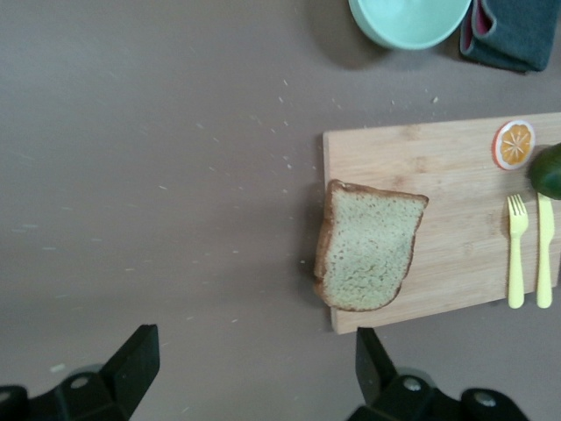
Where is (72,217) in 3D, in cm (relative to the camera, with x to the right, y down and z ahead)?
(-20.6, 0.5, 32.9)

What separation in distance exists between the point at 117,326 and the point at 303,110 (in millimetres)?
305

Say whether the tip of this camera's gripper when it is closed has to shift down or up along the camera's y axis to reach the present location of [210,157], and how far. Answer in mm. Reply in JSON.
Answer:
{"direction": "up", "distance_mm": 115}

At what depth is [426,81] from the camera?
0.379m

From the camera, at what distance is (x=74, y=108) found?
0.310m

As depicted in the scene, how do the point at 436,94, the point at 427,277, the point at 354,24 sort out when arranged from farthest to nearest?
the point at 427,277, the point at 436,94, the point at 354,24

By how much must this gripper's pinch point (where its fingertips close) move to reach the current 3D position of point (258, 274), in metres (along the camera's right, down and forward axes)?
(-0.017, 0.011, 0.221)

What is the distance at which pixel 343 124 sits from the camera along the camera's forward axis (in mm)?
369

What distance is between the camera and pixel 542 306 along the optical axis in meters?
0.463

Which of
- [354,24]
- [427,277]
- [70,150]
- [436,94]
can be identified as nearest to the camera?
[70,150]

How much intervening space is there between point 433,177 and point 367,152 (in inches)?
3.53

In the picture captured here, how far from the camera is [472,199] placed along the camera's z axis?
41.0 centimetres

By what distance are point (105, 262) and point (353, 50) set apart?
1.110 ft

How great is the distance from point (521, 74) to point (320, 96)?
255 mm

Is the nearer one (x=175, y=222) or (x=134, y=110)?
(x=134, y=110)

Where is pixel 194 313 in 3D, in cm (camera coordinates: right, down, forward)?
(-9.9, 11.4, 37.8)

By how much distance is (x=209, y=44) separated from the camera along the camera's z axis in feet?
1.059

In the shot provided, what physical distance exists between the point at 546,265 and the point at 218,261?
1.416 ft

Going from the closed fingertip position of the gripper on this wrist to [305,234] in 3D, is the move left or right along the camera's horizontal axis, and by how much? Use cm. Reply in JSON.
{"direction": "right", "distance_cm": 3.7}

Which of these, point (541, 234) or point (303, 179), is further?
point (541, 234)

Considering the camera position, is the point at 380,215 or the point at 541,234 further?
the point at 541,234

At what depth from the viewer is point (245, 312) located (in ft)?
1.285

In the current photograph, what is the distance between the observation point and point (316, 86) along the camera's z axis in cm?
35.4

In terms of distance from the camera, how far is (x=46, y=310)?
0.343 meters

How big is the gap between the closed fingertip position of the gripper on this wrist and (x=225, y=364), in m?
0.272

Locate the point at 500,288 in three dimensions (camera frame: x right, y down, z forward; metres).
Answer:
(0.290, 0.102, 0.449)

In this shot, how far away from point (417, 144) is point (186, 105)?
0.824ft
